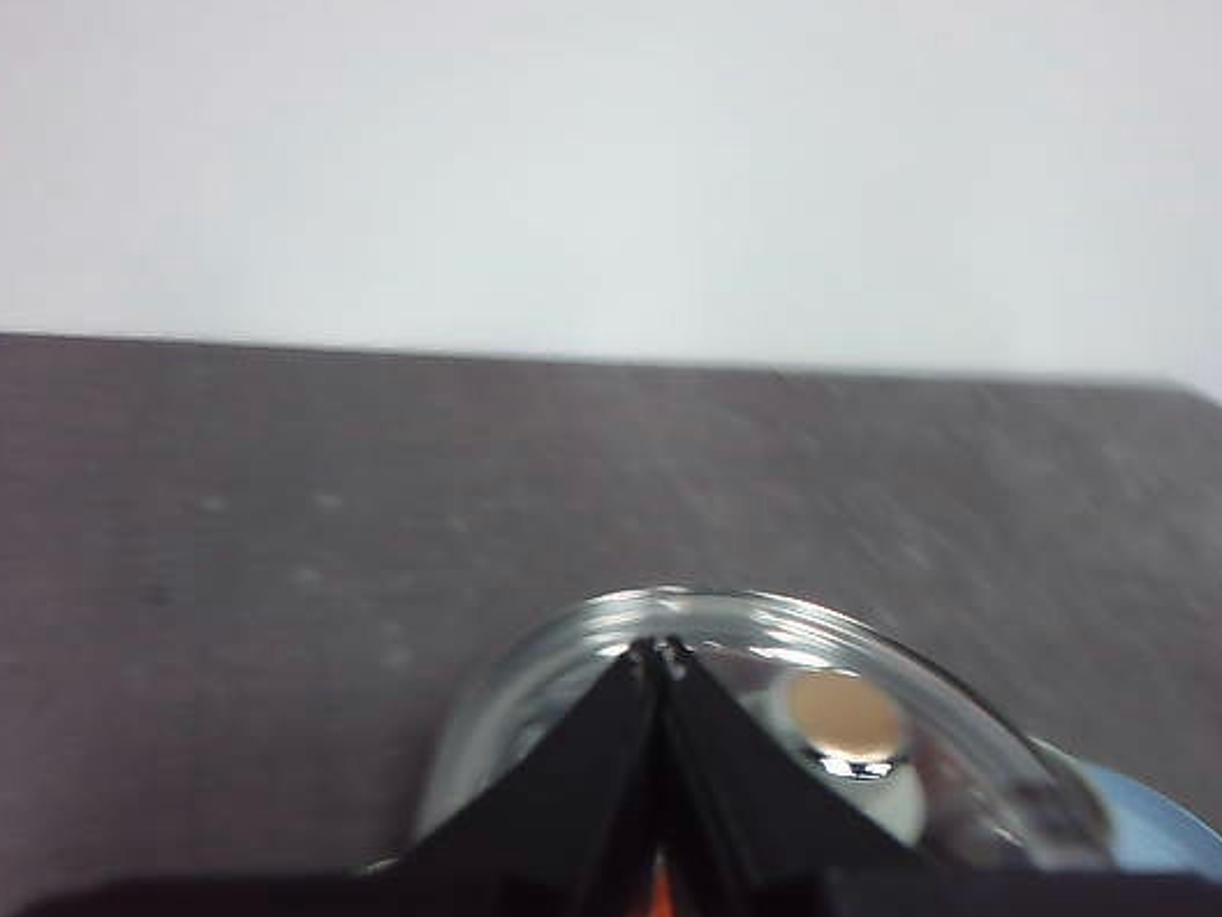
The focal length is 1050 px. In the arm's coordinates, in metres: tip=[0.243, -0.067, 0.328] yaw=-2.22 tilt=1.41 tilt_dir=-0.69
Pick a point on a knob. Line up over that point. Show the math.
Knob: at (845, 714)
Going straight down, the gripper lands: below the image
Offset right in the image ≈ 0.085 m
Offset up in the image ≈ 0.134 m
Image right, in the arm's axes = (cos(yaw), sin(yaw)) = (cos(-2.22), sin(-2.22)) = (-0.605, -0.797)
Image up, in the arm's axes = (-sin(yaw), cos(yaw)) = (0.797, -0.605)
Move = offset right × image right + offset up × image up = 0.085 × (-0.605, -0.797) + 0.134 × (0.797, -0.605) = (0.055, -0.149) m
New position = tip + move = (0.243, -0.067) + (0.055, -0.149) = (0.298, -0.216) m
Length of the move = √(0.055² + (-0.149)²) = 0.159 m
Lined up already (within 0.02 m)? 0.159 ≥ 0.02, so no
